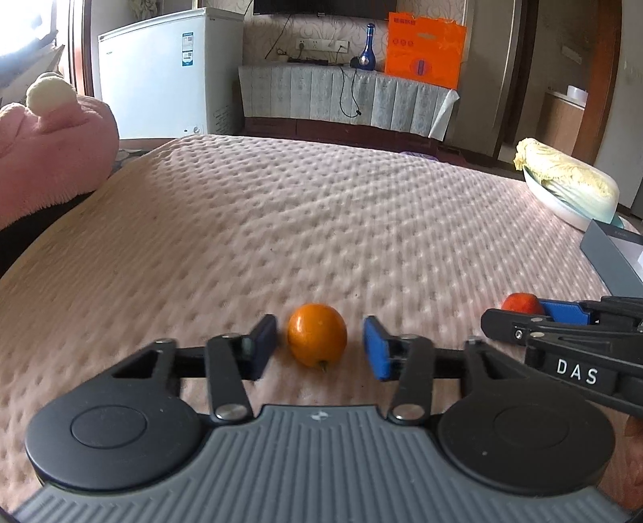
What's the depth to point (x=288, y=132)? Tell me briefly. The camera is 1.66 metres from point (x=288, y=132).
What's the depth to point (x=233, y=53)? Tell me briefly. The camera is 1.50 metres from point (x=233, y=53).
What's the depth to point (x=228, y=379)? Tell me briefly. The camera is 0.07 metres from point (x=228, y=379).
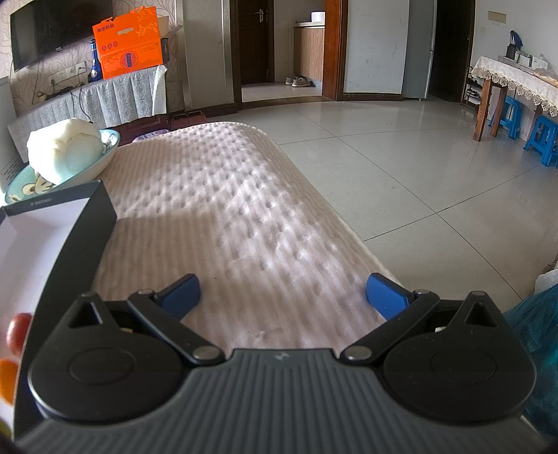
What's the depth to point (x=154, y=98)? Tell me briefly. The camera is 1.29 metres from point (x=154, y=98).
What's the depth to point (x=496, y=176)? Tell me briefly. The camera is 1.23 metres from point (x=496, y=176).
What's the depth to point (x=439, y=123)? Tell me briefly. The camera is 1.96 metres from point (x=439, y=123).
